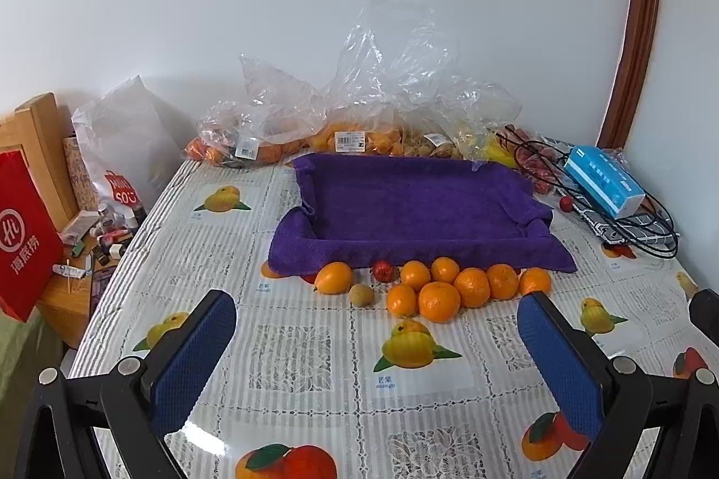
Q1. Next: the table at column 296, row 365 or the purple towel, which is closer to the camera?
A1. the table

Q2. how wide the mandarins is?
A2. 0.045 metres

